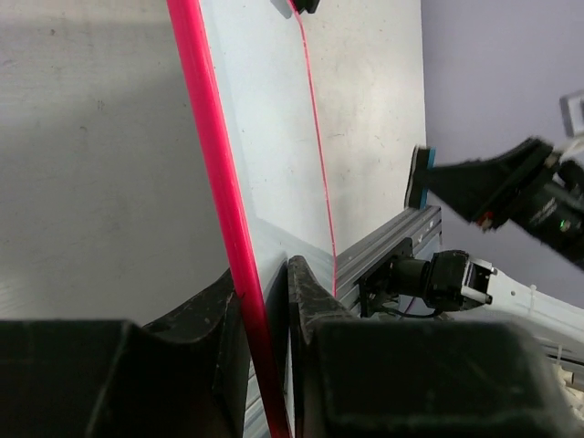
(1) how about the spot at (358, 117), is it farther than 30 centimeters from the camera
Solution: Yes.
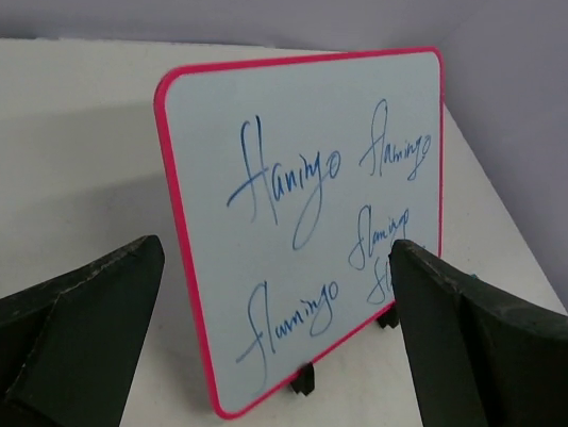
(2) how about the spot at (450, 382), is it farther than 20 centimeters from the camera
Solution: No.
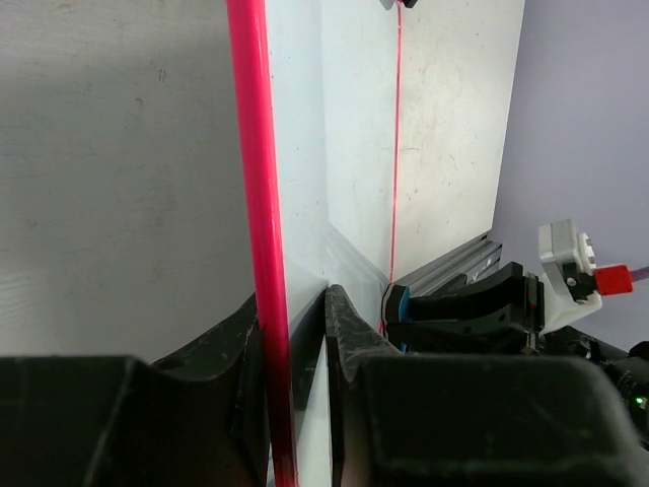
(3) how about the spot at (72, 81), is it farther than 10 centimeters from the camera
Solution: Yes.
